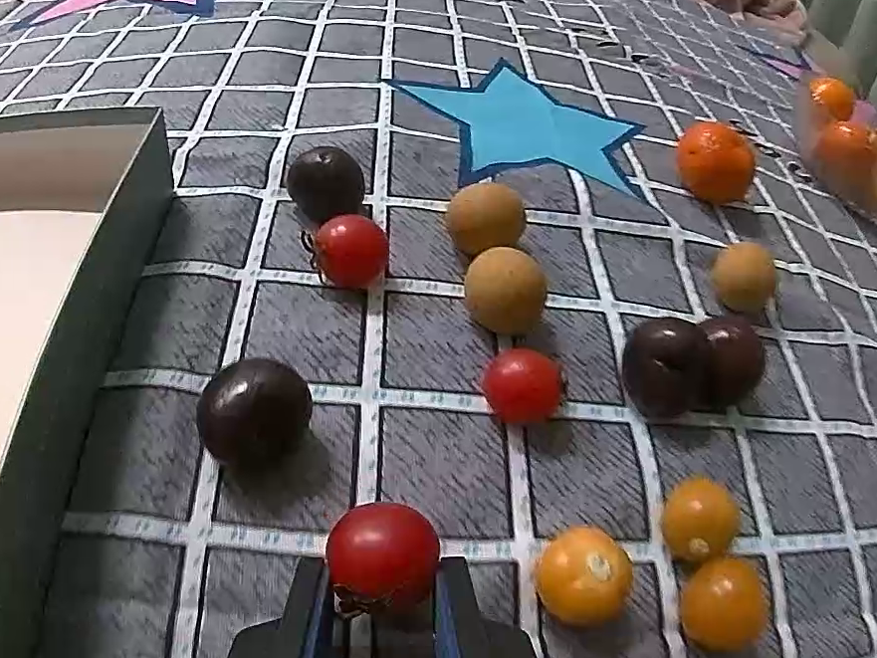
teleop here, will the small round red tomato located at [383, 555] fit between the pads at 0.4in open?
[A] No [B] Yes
[A]
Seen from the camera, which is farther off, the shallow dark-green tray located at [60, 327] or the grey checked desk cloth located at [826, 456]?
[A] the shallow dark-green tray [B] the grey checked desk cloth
[B]
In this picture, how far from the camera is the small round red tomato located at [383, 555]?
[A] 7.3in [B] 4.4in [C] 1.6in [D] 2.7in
[B]
